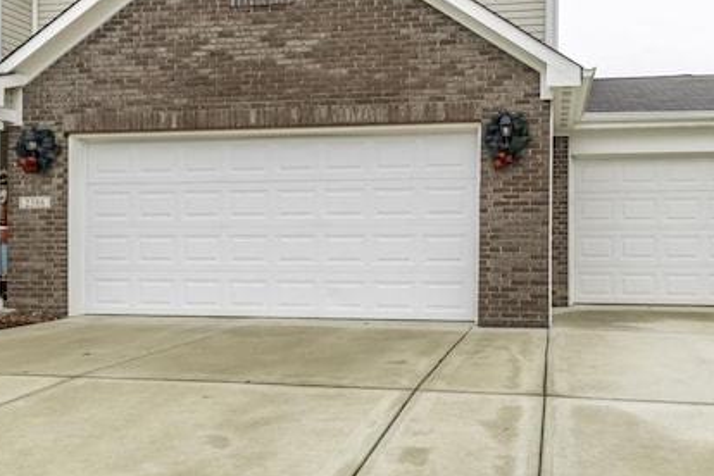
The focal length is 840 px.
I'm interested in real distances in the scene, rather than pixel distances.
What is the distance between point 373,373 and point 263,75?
16.5ft

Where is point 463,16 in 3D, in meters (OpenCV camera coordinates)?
(1.27, -2.67, 10.10)

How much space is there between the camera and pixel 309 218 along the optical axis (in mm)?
10917

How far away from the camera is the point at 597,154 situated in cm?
1272

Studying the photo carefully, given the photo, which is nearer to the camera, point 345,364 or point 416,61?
point 345,364

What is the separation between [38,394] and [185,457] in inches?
83.4

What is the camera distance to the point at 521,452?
15.9 feet

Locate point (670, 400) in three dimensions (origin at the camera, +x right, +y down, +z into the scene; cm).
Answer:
(223, 116, 626)

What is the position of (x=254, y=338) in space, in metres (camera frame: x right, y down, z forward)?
(-1.11, 1.09, 9.15)

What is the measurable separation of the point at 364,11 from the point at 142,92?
316cm

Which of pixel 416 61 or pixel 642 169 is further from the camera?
pixel 642 169

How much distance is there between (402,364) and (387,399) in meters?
1.43

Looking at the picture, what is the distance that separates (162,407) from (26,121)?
690 cm

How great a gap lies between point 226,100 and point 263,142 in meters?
0.72

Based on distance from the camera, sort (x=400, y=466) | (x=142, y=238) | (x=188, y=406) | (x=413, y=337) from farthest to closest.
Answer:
(x=142, y=238), (x=413, y=337), (x=188, y=406), (x=400, y=466)

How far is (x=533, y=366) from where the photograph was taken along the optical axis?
7.55 meters

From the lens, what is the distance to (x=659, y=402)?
620 cm

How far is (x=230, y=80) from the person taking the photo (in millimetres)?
10822

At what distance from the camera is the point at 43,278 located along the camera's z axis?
1125cm

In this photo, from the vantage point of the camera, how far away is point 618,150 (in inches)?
498

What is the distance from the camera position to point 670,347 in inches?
346

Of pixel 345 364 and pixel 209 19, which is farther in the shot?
pixel 209 19

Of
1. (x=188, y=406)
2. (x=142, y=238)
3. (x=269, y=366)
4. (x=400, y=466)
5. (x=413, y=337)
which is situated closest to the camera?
(x=400, y=466)
